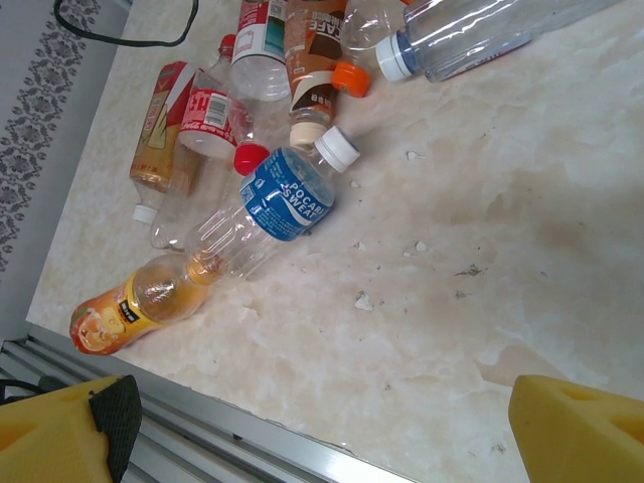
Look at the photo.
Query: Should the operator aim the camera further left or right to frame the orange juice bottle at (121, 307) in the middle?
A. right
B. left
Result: B.
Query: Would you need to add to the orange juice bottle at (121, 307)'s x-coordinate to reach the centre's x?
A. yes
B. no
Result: A.
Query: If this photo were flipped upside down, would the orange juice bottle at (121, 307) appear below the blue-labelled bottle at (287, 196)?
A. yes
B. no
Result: B.
